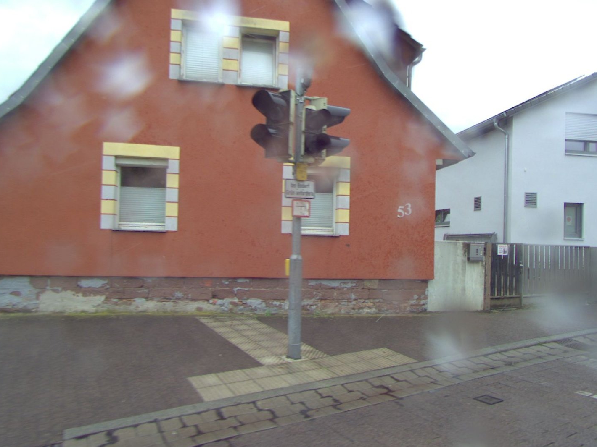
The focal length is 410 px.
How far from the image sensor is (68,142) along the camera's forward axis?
6.65 m

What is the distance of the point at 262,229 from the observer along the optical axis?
7.29 m

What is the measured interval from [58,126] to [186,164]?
211cm

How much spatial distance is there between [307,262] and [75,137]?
14.4 feet

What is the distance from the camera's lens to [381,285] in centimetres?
775

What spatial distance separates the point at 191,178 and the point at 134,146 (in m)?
1.06

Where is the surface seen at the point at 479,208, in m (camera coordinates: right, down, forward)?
(6.99, -0.56, 16.23)

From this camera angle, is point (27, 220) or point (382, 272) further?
point (382, 272)

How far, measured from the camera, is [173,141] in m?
7.00

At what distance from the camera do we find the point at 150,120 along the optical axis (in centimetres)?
697

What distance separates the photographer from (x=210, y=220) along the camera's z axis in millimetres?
7111

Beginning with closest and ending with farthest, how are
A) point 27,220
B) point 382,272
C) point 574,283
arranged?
point 27,220, point 382,272, point 574,283

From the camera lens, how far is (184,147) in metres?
7.02

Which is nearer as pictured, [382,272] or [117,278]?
[117,278]

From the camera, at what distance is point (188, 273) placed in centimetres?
702

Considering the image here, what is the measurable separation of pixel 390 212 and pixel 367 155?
1.11 m

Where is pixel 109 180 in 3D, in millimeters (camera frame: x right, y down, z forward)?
(-3153, -689, 6823)

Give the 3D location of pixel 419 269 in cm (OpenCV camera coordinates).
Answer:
(229, 84, 787)

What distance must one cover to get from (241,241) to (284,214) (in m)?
0.90

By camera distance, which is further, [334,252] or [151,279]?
[334,252]

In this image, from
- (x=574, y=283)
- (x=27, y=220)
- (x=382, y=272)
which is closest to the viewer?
(x=27, y=220)

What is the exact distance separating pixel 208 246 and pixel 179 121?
7.02 feet

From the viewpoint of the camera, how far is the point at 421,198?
7.89 meters
